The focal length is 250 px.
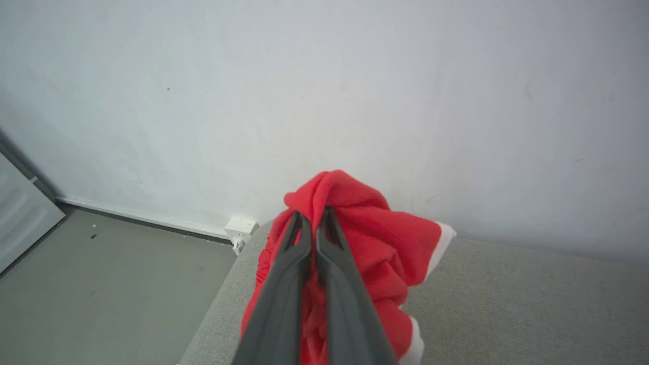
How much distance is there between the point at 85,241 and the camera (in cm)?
104.9

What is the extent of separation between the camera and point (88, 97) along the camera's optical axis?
2.018 ft

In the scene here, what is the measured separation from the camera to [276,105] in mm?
482

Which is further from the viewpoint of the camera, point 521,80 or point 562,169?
point 562,169

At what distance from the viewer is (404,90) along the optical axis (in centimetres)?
39.4

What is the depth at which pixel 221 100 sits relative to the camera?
511mm

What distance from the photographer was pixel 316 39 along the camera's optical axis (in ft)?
1.241

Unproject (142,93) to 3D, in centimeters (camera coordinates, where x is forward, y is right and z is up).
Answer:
(55.7, -41.6, 23.4)

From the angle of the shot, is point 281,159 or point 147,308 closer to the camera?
point 281,159

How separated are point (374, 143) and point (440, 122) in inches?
4.76

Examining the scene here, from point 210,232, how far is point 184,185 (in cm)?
23.5

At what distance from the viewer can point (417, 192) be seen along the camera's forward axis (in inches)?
20.89

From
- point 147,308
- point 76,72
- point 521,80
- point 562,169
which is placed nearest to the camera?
point 521,80

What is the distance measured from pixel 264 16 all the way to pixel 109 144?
676mm

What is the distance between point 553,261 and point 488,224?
14.4cm

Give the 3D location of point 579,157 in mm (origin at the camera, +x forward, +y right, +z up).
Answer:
(382, 415, 61)

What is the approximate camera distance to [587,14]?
0.267 meters

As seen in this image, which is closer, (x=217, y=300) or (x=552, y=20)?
(x=552, y=20)

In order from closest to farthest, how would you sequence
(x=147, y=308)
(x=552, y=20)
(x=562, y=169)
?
(x=552, y=20) → (x=562, y=169) → (x=147, y=308)

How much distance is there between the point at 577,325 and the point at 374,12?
0.511 meters

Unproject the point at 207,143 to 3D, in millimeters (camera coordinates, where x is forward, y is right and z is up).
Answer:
(610, -288, 128)

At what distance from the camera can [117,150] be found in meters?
0.746

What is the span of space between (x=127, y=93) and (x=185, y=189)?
1.035 ft
